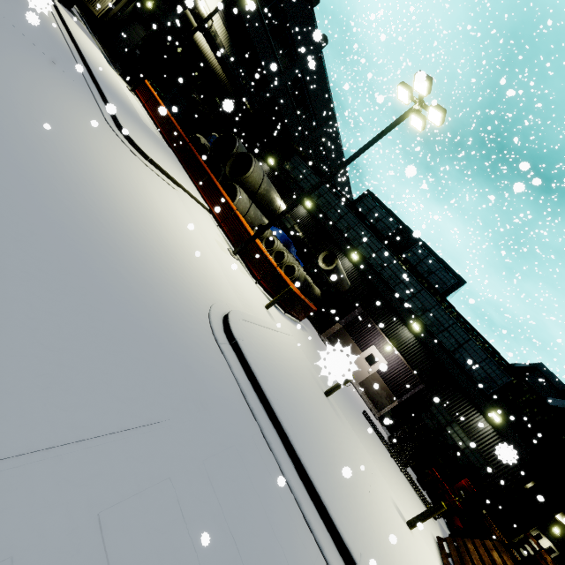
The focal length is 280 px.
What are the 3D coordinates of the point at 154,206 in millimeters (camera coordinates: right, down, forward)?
(-3751, -2230, 8250)

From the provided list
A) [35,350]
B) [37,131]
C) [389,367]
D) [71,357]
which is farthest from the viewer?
[389,367]

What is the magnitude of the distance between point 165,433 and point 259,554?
1806mm

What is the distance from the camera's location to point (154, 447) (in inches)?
121

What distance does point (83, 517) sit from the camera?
215 cm

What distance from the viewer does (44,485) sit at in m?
2.09

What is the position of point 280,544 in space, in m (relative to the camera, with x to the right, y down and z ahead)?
(-0.03, 3.44, 3.71)

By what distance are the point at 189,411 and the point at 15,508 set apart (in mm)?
2079

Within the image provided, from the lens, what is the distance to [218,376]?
5.11m

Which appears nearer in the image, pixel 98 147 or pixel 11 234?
pixel 11 234

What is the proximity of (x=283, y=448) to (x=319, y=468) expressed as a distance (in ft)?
3.04

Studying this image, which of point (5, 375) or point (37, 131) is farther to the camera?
point (37, 131)

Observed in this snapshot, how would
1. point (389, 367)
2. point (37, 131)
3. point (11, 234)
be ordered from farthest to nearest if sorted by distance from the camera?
point (389, 367) → point (37, 131) → point (11, 234)

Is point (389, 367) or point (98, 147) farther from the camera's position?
point (389, 367)

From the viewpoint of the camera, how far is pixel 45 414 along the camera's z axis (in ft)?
7.82

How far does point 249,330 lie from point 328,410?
12.6 feet

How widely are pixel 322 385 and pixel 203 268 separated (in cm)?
592

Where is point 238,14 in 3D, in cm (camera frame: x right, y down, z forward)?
(-319, -1953, 2059)

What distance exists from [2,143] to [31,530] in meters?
5.12

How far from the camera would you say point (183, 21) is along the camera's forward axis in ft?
62.7

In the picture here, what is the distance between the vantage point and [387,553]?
562 centimetres

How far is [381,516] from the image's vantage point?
670 centimetres

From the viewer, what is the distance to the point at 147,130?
46.1 feet
